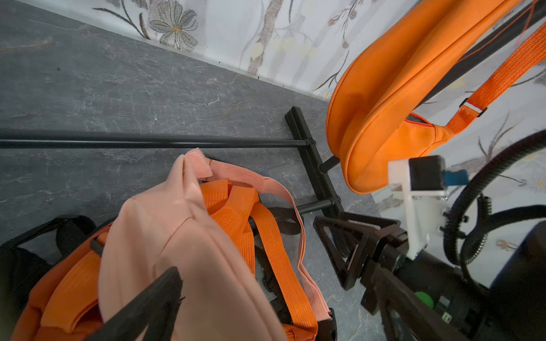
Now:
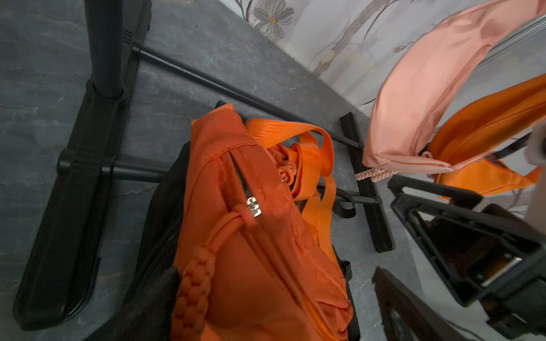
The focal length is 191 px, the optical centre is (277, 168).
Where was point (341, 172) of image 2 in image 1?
[289, 179]
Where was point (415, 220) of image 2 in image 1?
moved
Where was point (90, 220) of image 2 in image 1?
out of view
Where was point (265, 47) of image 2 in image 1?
[171, 64]
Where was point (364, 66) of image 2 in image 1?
[302, 49]
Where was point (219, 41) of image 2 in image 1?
[96, 77]
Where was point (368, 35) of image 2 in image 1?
[292, 15]
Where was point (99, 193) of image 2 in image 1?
out of view
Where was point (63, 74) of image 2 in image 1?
out of view
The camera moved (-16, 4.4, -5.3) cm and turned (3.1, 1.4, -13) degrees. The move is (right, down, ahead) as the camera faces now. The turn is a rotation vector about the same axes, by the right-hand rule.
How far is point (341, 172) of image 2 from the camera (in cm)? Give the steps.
In image 1: (289, 179)
Lens distortion: small
Corrected for the turn = (289, 179) rotated by (-3.1, -1.4, 13) degrees = (280, 191)
Parallax in x = 280 − 341 = -61 px
Pixels from centre = 280 − 277 = 3 px
Depth = (focal length × move right − pixels from centre × move ahead) / parallax = (191 × (-16) − 3 × (-5.3)) / (-61) = (-3056 − (-15.9)) / (-61) = -3040.1 / (-61) = 49.8 cm
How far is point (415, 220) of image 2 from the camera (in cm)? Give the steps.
In image 1: it moved, so can't triangulate
Depth ≈ 14.7 cm
